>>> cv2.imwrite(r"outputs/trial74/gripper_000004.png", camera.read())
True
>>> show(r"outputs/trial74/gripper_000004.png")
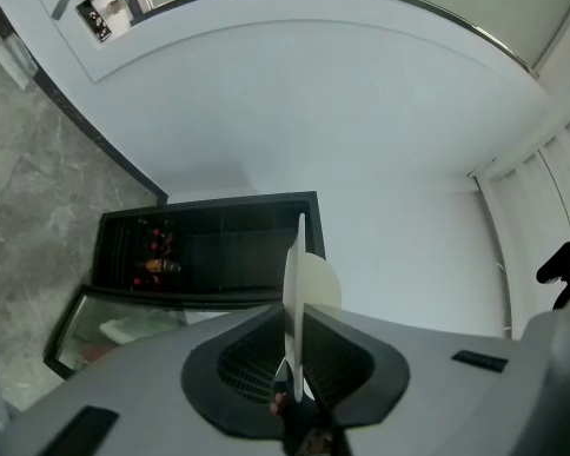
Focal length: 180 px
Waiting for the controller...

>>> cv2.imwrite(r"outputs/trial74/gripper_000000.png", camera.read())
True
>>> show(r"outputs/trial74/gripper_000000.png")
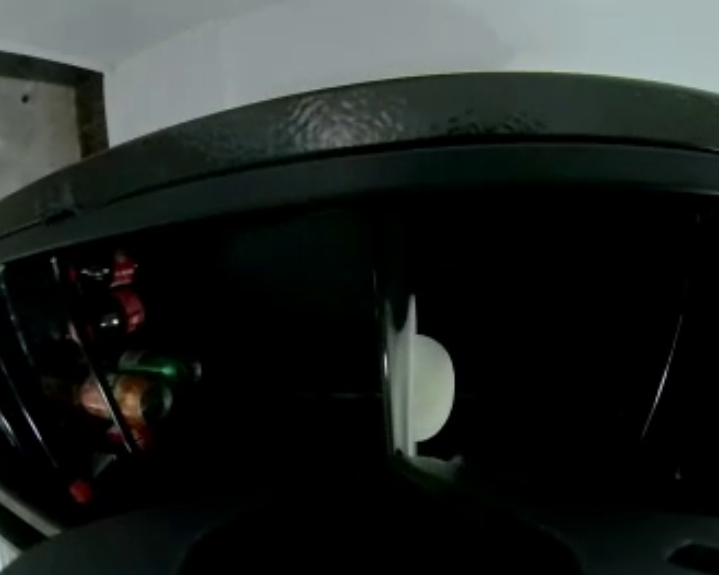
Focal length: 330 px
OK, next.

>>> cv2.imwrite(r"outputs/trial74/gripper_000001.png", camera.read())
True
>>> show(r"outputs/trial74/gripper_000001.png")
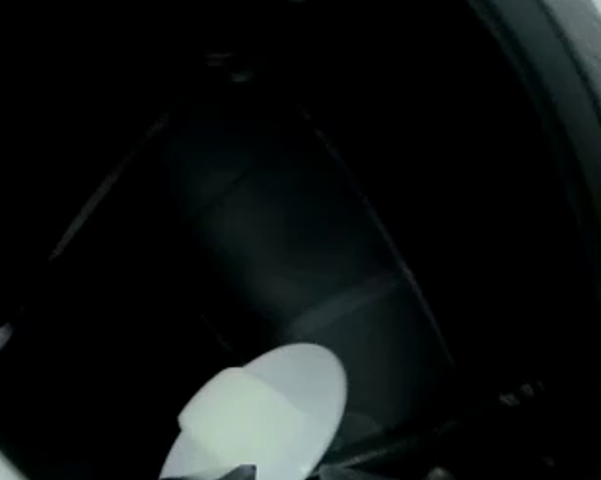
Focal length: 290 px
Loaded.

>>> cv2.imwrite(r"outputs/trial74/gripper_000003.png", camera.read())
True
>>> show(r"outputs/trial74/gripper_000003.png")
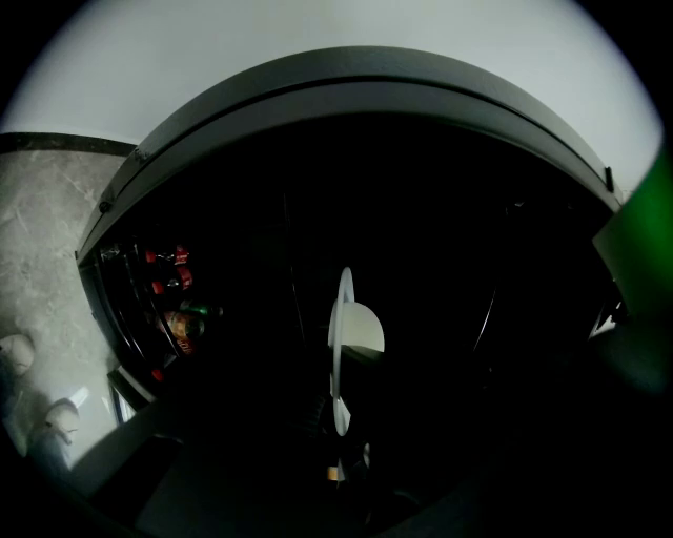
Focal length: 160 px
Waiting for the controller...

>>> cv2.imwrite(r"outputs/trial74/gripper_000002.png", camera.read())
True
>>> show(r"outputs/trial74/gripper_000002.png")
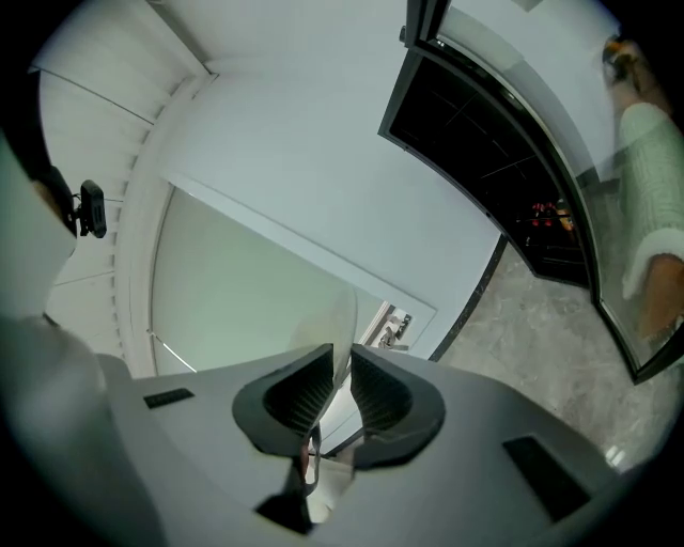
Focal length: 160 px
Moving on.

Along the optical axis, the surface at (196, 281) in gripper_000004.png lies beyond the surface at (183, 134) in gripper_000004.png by 0.177 m.
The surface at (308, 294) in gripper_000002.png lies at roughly 0.852 m from the camera.
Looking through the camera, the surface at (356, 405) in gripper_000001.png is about 0.395 m away.
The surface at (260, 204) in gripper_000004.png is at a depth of 0.626 m.
